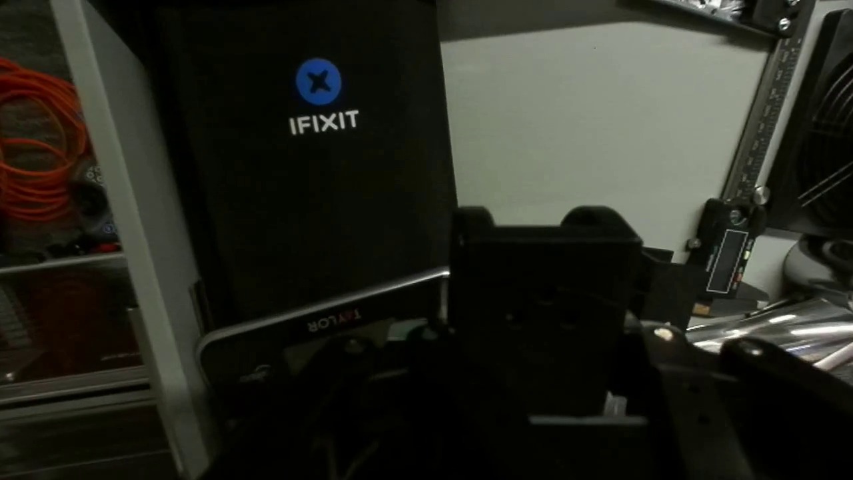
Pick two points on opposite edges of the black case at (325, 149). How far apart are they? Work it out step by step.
Actual size ≈ 14.4 cm
Edges: (174, 166), (448, 136)
Size in the image = √((448 − 174)² + (166 − 136)²) = 276 px
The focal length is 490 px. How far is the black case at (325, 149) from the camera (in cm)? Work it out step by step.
Distance from the camera = focal length × actual size / size in the image = 490 × 14.4 / 276 = 25.6 cm
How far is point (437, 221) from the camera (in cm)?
27.3
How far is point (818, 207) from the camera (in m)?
0.305
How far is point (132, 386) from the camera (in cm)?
41.8
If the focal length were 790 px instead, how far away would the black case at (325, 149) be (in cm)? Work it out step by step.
Distance from the camera = focal length × actual size / size in the image = 790 × 14.4 / 276 = 41.2 cm
